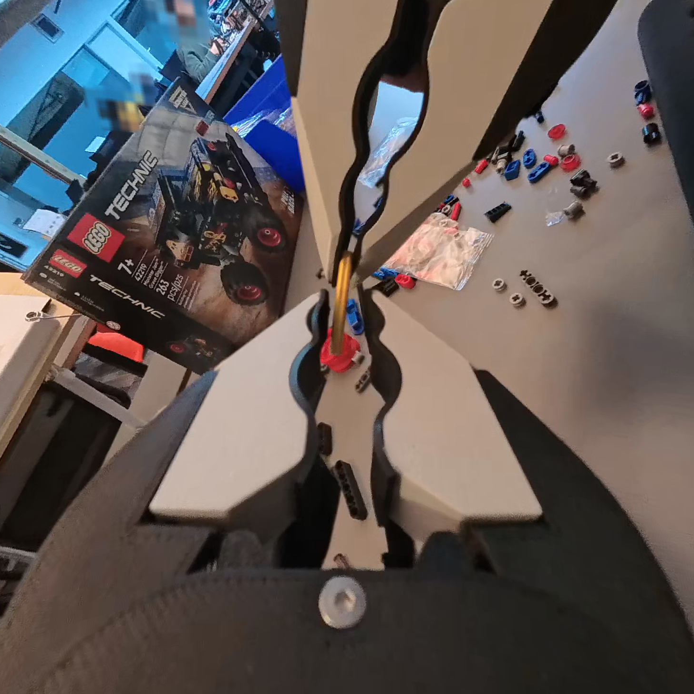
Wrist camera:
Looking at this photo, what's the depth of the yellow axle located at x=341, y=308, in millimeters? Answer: 138 millimeters
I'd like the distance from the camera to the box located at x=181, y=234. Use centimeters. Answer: 33.6 centimeters
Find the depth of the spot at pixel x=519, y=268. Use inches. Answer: 9.3 inches
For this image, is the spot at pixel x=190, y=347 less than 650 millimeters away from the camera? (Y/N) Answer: Y
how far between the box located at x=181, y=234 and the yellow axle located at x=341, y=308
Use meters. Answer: 0.260 meters
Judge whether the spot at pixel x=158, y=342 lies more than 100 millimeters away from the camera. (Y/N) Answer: Y
